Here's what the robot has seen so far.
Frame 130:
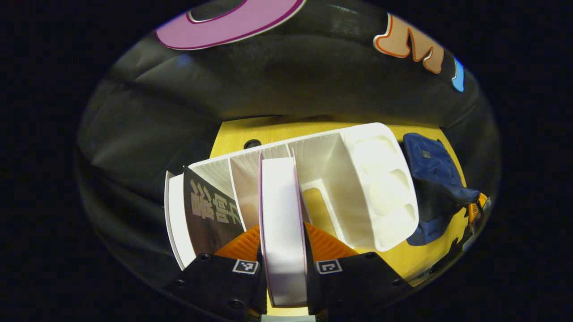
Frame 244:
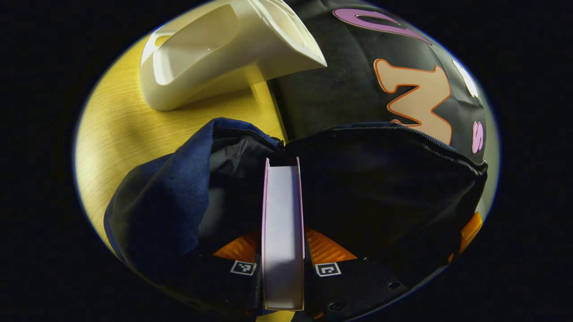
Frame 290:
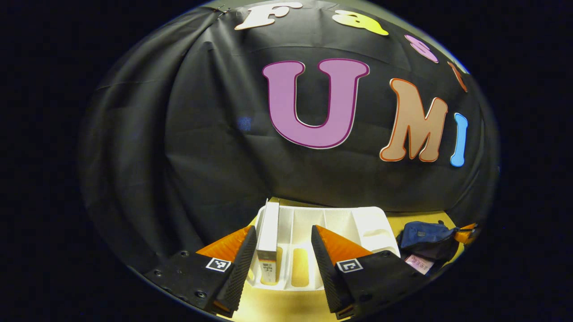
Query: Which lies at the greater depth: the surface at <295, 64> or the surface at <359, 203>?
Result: surface at <359, 203>
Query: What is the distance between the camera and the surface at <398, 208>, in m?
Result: 0.497
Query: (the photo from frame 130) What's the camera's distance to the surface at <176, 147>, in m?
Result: 0.343
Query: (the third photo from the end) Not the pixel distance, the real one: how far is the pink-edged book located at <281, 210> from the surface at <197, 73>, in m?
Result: 0.311
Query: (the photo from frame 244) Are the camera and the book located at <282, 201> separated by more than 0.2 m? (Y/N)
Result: N
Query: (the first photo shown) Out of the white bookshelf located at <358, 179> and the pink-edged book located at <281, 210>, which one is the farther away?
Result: white bookshelf
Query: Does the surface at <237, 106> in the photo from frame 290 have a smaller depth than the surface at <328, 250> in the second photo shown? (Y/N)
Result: N
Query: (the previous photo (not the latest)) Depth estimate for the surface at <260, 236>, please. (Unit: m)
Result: 0.105
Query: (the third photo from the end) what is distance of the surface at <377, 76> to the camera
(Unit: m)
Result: 0.208
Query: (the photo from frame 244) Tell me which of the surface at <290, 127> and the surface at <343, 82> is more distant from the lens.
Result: surface at <290, 127>
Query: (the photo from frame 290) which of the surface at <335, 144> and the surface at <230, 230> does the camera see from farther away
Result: surface at <230, 230>
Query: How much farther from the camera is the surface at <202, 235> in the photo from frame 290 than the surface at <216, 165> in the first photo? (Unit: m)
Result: 0.314
